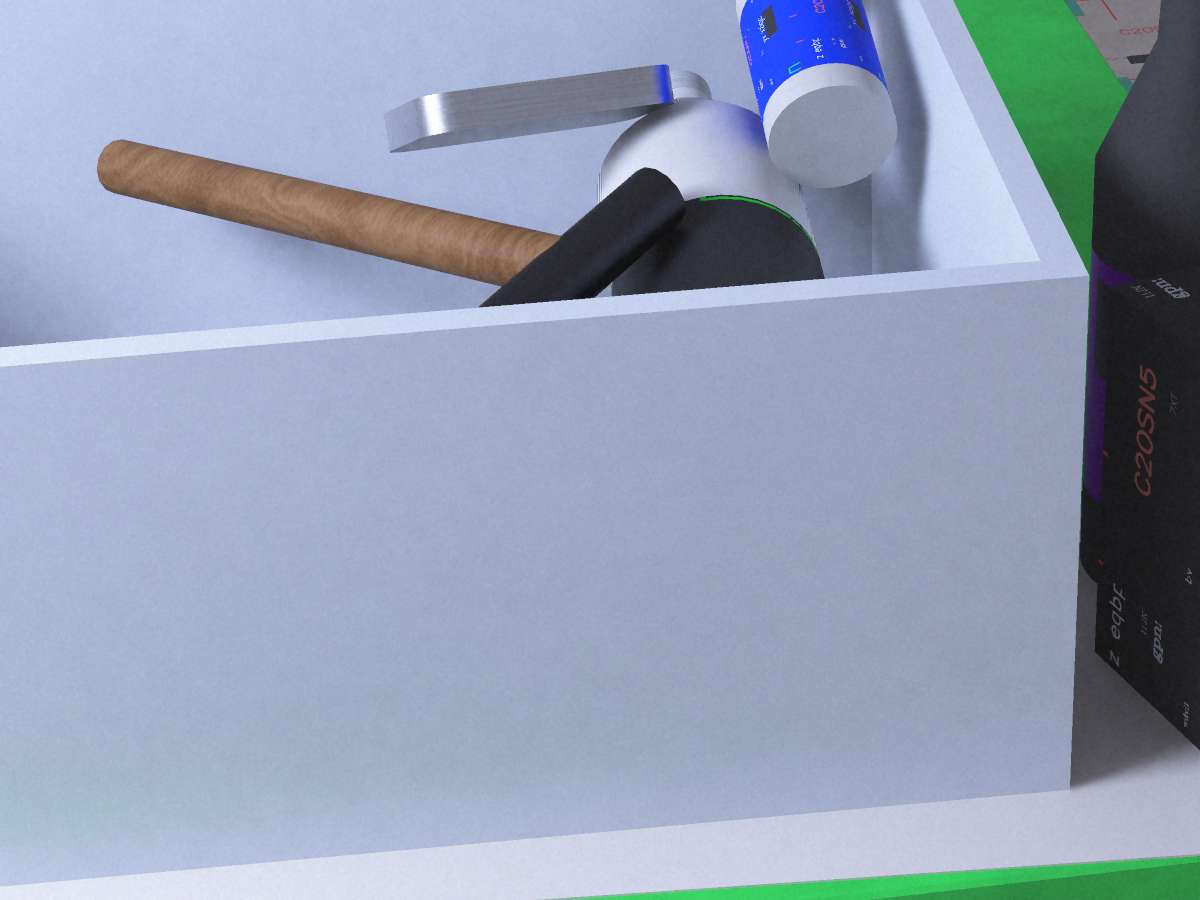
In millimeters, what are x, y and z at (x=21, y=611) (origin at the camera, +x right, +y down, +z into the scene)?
(-205, 57, 1013)

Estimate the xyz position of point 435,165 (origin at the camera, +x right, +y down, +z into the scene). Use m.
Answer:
(-0.078, -0.135, 1.360)

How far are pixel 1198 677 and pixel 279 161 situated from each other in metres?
0.512

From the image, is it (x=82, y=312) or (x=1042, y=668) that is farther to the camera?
(x=82, y=312)

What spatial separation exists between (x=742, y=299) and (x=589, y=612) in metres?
0.134

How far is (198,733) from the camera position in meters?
1.045

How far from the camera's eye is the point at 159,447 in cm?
98.3

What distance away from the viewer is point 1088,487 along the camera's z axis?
1.196 meters

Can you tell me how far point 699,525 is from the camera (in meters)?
1.016

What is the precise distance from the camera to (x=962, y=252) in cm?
114.4

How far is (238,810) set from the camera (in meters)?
1.064

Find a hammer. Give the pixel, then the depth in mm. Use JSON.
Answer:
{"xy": [411, 225], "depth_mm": 1165}

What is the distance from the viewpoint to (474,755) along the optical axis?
106.0 cm

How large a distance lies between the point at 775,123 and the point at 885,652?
24.9 cm

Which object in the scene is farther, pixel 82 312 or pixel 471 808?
pixel 82 312

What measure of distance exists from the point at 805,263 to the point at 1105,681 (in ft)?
0.678

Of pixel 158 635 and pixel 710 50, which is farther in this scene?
pixel 710 50

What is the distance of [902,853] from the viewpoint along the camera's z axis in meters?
1.062
